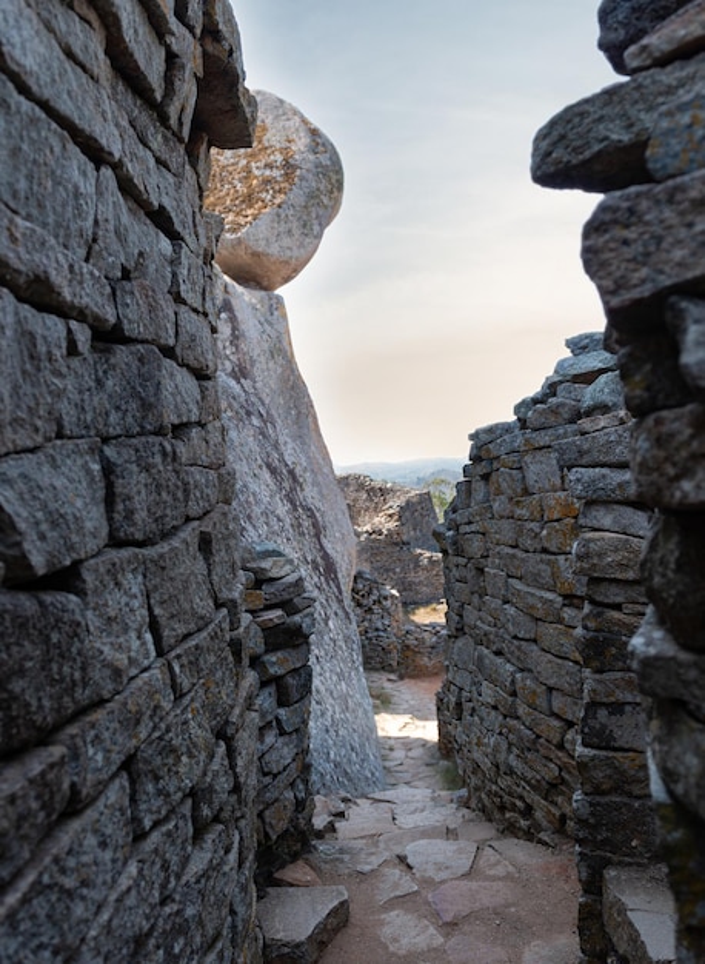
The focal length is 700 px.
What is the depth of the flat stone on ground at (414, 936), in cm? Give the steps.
Edges: (378, 935), (441, 935)
True span ≈ 35.7 cm
Span in pixels = 441 − 378 = 63 px
Distance from the camera = focal length × true span ÷ span in pixels = 700 × 35.7 ÷ 63 = 396.7 cm
